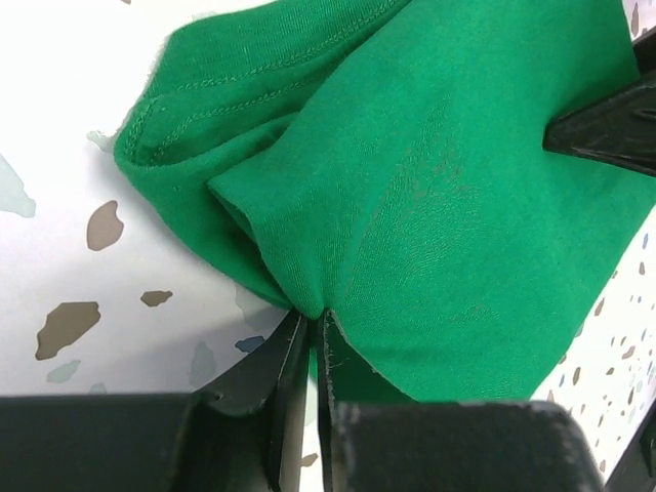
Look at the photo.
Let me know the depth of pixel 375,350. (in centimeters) 16.6 centimeters from the camera.
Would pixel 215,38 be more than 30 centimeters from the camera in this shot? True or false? False.
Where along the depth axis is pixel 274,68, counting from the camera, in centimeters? Looks like 12.3 centimeters.
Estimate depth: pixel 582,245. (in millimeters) I'd estimate 232 millimeters.
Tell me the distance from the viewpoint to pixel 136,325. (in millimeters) Maybe 119 millimeters.
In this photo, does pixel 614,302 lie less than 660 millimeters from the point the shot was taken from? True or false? True.
